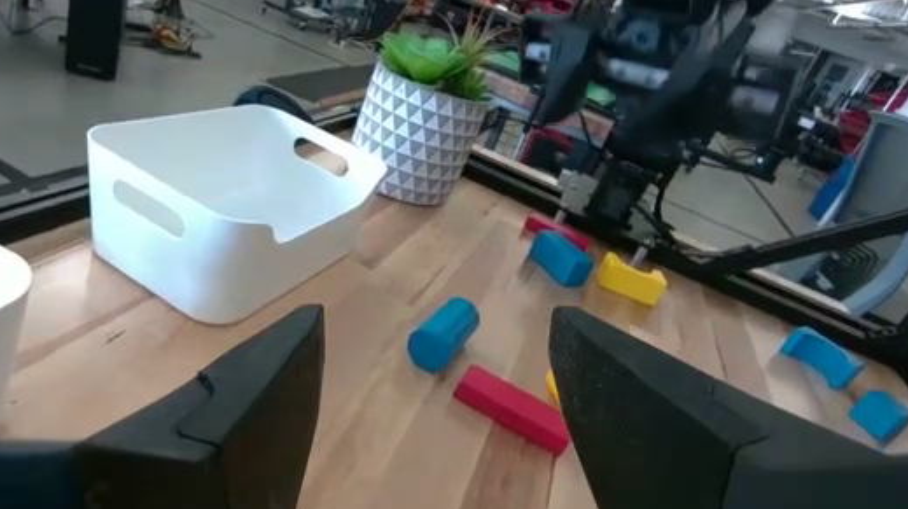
> Please say whether the white bin at (179, 230) appears left or right of the red bar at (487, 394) in the photo. Answer in JSON.
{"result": "left"}
> gripper goes 51 cm forward, fingertips past the red bar? Answer in JSON.
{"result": true}
> Straight-line distance from the fingertips of the gripper to the blue cylinder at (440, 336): greater than 13 cm? Answer in JSON.
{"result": true}
> If you start at the blue cylinder and move toward the white bin at (179, 230) in the picture, do you go down or up? Answer in JSON.
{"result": "up"}
> Image-space vertical direction needed to move the white bin at (179, 230) onto the red bar: up or down? Answer in JSON.
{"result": "down"}
